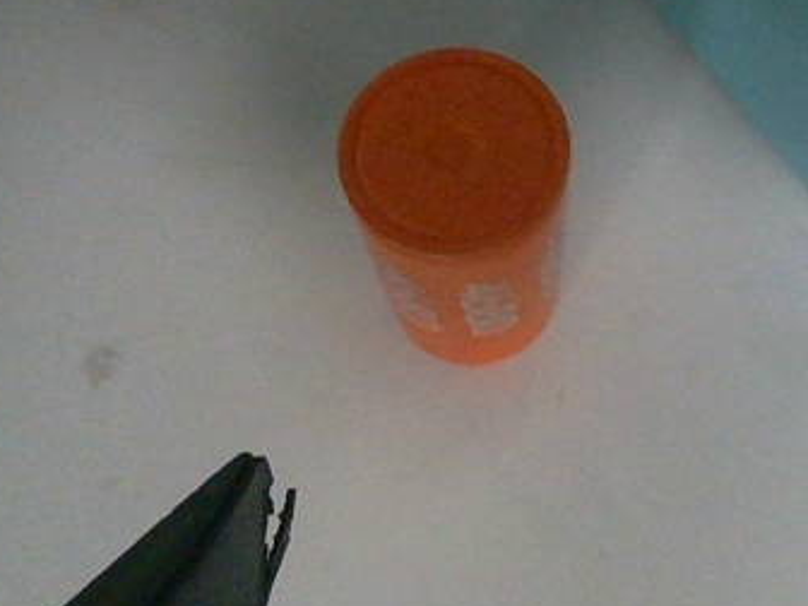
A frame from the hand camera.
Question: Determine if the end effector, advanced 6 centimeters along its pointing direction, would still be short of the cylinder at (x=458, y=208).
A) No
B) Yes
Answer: B

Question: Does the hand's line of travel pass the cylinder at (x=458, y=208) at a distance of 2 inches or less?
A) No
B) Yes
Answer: B

